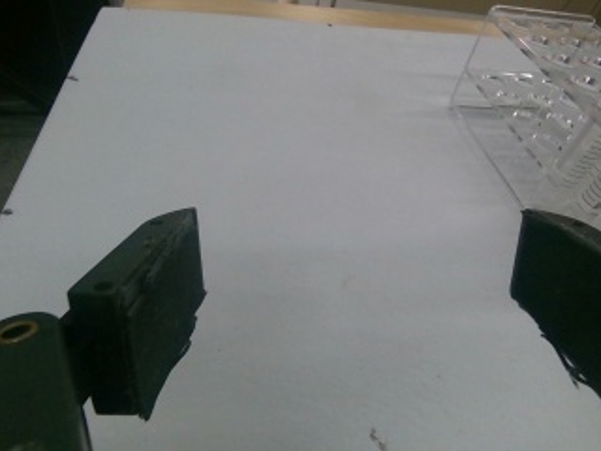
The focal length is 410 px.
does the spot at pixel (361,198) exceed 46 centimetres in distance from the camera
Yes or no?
No.
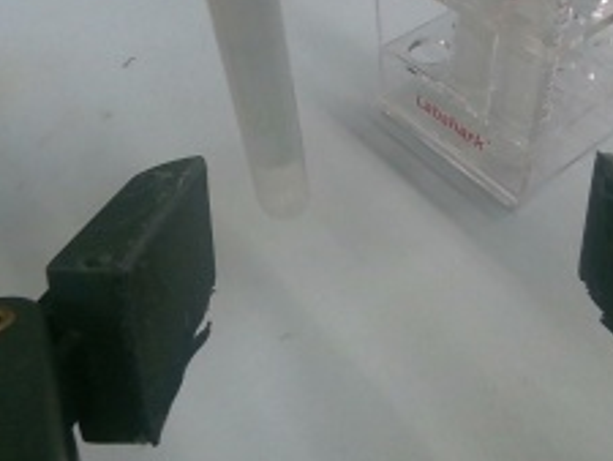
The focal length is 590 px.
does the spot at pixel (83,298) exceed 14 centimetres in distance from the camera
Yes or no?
No.
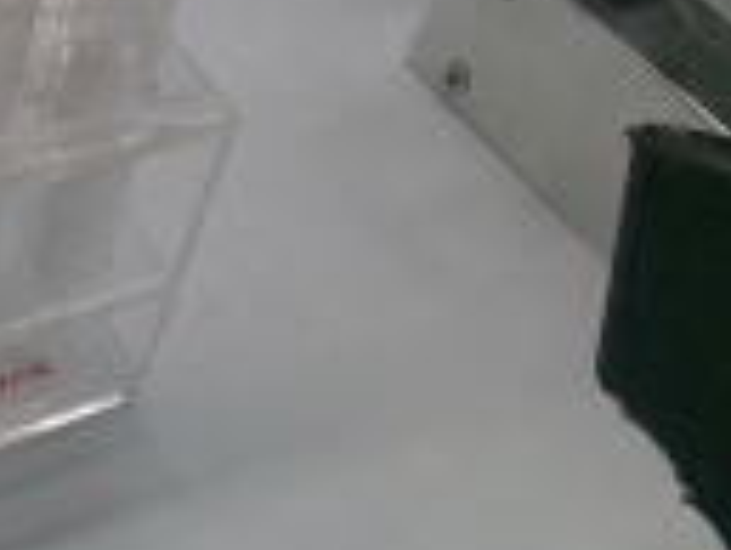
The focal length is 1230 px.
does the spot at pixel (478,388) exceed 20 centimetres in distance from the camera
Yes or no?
Yes.
